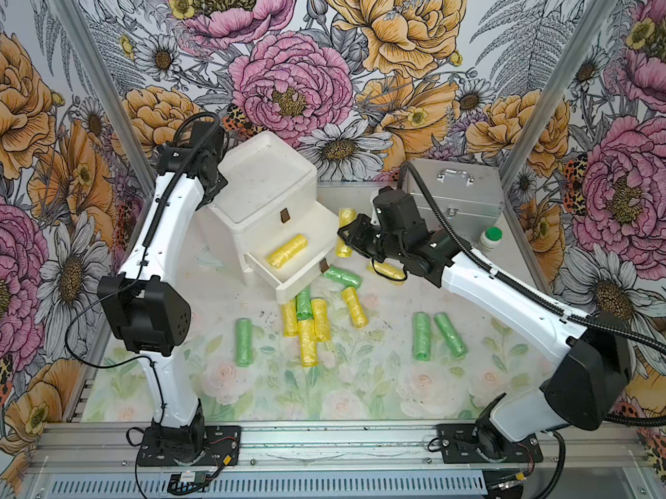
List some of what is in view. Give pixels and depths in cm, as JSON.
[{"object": "aluminium front rail", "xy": [256, 460], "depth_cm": 74.5}, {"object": "yellow bag roll front", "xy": [308, 327], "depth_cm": 89.7}, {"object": "yellow bag roll", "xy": [321, 310], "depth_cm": 92.8}]
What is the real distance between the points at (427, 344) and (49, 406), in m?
0.844
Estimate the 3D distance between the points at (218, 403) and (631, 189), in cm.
99.2
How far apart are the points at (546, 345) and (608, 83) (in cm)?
71.1
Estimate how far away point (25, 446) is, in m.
0.727
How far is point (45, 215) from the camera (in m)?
0.783
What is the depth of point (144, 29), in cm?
89.2
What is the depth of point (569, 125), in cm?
96.8
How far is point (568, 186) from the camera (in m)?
0.969
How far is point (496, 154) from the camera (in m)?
1.199
